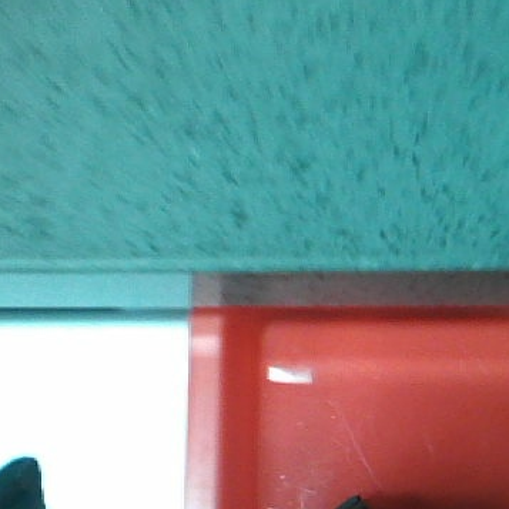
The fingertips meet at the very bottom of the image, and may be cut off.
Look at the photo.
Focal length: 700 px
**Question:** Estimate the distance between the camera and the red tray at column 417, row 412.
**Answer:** Approximately 10.9 in.

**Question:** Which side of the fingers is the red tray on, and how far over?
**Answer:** Right 1.9 in.

